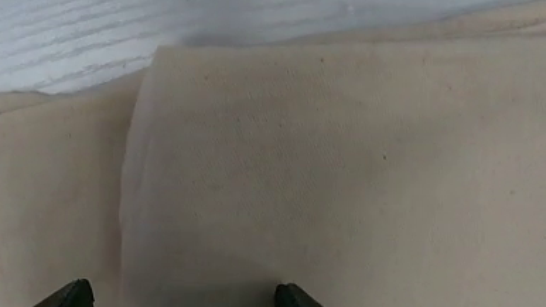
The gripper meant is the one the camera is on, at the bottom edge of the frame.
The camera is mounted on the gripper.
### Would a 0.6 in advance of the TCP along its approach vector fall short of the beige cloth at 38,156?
yes

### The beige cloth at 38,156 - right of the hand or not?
no

